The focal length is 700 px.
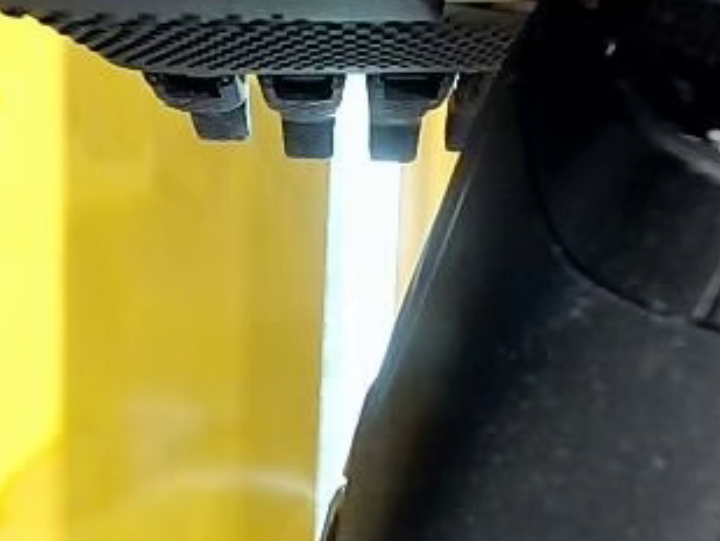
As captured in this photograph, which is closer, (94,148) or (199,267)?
(94,148)

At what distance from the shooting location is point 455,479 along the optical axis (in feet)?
0.254

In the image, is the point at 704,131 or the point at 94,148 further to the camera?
the point at 94,148

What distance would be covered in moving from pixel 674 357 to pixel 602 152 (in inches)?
0.81

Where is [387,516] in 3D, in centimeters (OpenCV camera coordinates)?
(0.3, 2.9, 8.7)

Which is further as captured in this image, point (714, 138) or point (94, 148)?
point (94, 148)

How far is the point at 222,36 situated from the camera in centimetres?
8.4

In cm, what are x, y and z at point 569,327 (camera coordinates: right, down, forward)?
(1.9, 0.5, 6.6)

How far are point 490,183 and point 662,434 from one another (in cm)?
2.9

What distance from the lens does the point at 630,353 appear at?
66 mm

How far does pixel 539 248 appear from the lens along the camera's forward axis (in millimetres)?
65

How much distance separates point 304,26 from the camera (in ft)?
0.268

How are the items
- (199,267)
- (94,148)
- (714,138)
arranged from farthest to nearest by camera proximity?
(199,267)
(94,148)
(714,138)

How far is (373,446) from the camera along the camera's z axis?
0.289ft

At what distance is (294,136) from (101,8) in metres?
0.101

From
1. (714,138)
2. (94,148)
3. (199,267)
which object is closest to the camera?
(714,138)

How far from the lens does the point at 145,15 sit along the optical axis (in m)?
0.073

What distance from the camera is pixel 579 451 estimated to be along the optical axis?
0.236 feet

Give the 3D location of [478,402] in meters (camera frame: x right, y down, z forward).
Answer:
(0.012, 0.013, 0.073)

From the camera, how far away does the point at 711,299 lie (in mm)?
62

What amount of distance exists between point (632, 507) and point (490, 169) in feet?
0.122

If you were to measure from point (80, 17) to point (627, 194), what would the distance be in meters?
0.058
